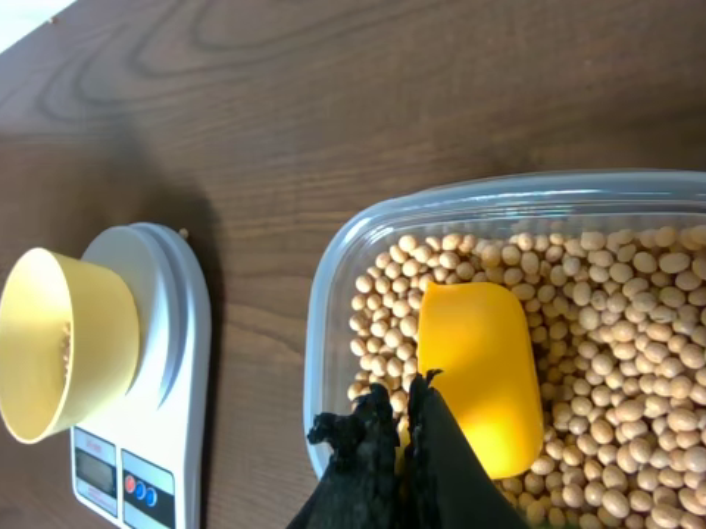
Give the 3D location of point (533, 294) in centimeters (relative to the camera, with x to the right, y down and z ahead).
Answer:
(6.2, 1.0, 16.0)

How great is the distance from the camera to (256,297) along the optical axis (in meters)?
0.313

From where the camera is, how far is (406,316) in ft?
0.579

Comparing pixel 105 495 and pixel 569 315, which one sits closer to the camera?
pixel 569 315

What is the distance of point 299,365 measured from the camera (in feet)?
0.937

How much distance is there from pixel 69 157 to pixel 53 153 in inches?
1.67

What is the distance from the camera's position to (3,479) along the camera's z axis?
0.531 metres

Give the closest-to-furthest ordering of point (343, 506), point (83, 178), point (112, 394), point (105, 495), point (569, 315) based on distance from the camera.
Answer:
point (343, 506) → point (569, 315) → point (112, 394) → point (105, 495) → point (83, 178)

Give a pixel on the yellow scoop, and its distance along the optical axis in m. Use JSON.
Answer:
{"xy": [480, 369], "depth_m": 0.136}

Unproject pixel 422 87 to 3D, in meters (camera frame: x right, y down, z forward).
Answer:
(0.037, -0.093, 0.249)

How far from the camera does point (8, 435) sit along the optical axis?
1.753 feet

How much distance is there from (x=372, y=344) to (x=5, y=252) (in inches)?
22.94

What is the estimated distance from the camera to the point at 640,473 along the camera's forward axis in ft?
0.439

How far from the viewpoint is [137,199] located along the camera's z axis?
16.37 inches

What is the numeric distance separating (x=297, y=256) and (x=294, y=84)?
0.112 meters

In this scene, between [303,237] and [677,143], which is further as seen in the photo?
[303,237]

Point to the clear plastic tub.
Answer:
[321,324]

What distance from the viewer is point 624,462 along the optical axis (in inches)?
5.39

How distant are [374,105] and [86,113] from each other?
36.2cm
